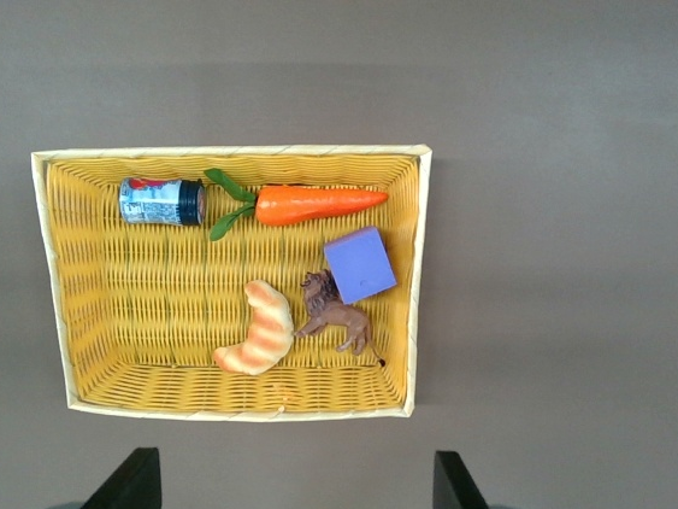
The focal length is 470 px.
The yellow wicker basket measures 0.38 meters across.
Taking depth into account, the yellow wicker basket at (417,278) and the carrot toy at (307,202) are 0.14 meters apart.
